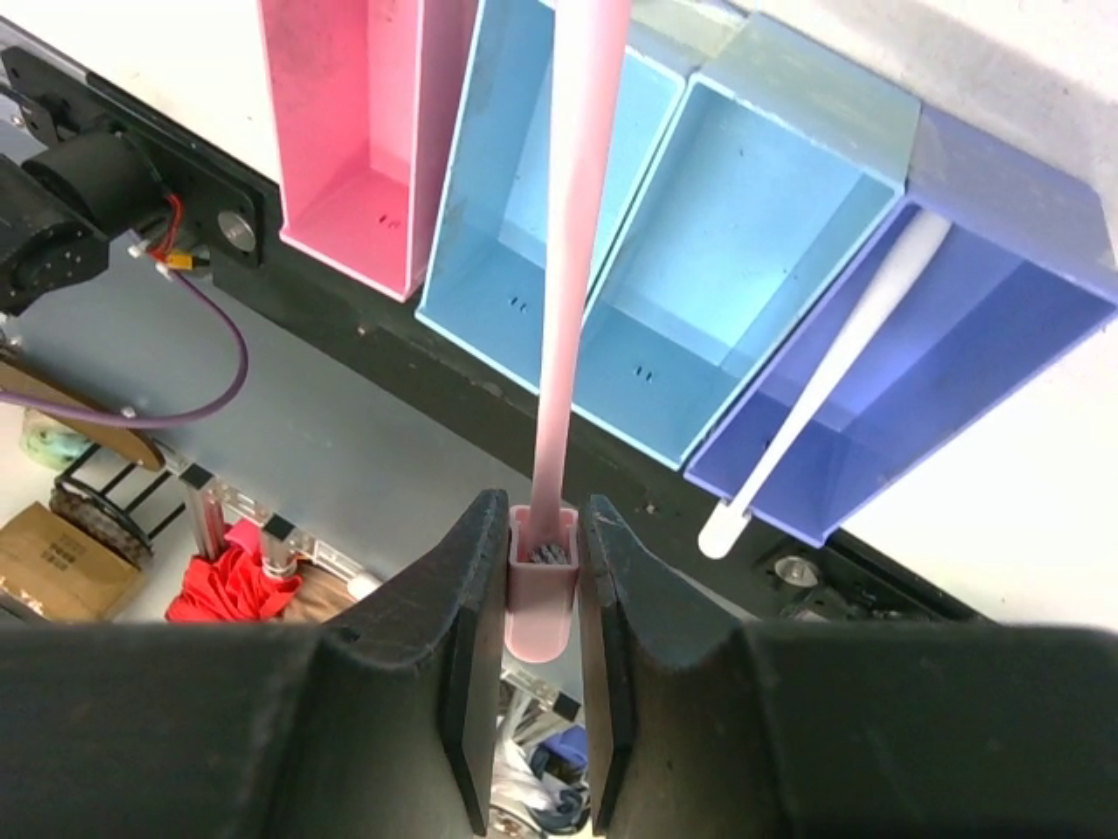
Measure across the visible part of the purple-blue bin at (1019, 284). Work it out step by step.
Real size ≈ 18.0 cm
Edge pixels: (801, 537), (1049, 166)
Apparent size = √((1049 - 801)² + (537 - 166)²) = 446 px
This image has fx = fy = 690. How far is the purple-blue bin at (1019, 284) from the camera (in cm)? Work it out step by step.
Depth = focal length · real size / apparent size = 690 · 18.0 / 446 = 27.8 cm
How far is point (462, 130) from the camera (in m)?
0.26
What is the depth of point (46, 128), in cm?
48.0
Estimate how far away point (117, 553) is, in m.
1.98
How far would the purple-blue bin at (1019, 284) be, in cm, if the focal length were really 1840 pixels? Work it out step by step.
Depth = focal length · real size / apparent size = 1840 · 18.0 / 446 = 74.3 cm
